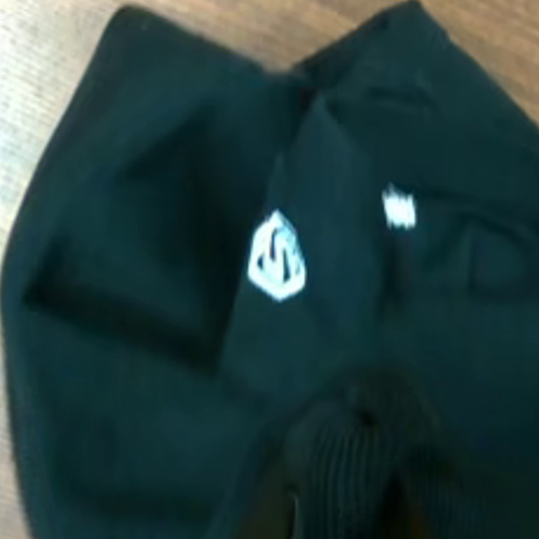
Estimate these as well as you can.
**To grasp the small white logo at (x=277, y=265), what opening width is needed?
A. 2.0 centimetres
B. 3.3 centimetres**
A

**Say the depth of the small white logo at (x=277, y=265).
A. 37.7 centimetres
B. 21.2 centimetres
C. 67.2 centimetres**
B

